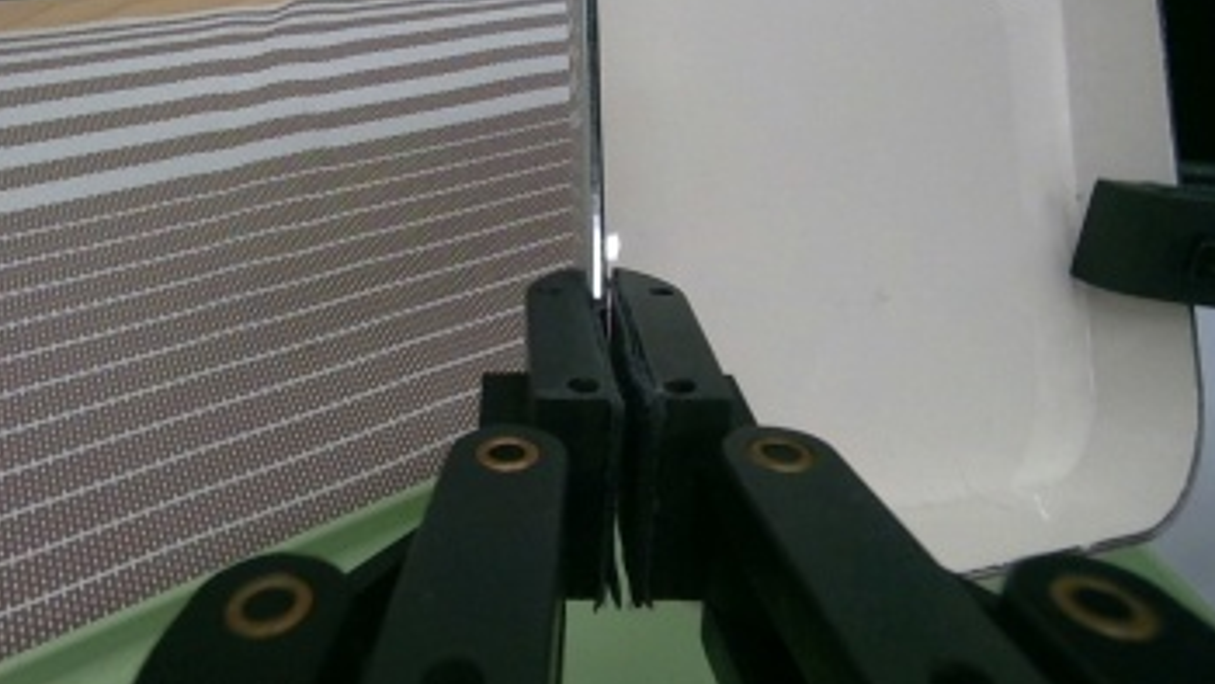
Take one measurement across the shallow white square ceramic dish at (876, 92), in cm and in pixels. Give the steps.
Actual span: about 12.8 cm
Edges: (622, 240), (1170, 179)
Span in the image = sqrt((1170 - 622)^2 + (240 - 179)^2) = 551 px
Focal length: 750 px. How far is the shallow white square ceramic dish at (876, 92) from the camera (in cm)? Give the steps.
Depth = focal length * actual span / span in the image = 750 * 12.8 / 551 = 17.4 cm
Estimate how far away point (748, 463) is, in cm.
7.1
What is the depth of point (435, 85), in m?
0.344
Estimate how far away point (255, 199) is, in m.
0.279
